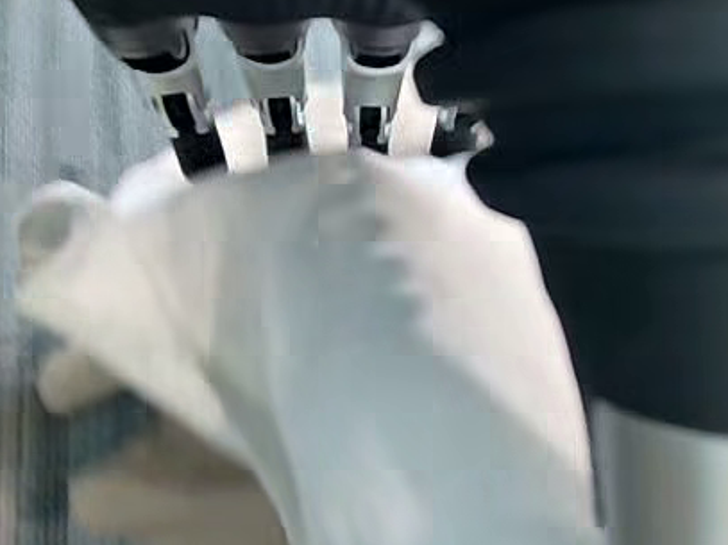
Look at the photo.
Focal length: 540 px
Of pixel (367, 84) and pixel (2, 497), nearest the camera position is pixel (367, 84).
In this image, the depth of pixel (482, 436) is roughly 12.8 cm.
From the viewpoint of this photo, pixel (59, 6) is 57.4 cm away.
Pixel (675, 536) sits 7.5 cm from the camera.
The estimated depth of pixel (464, 158) from the camera is 16.7 cm.
Pixel (405, 329) lies at roughly 14.0 cm from the camera.
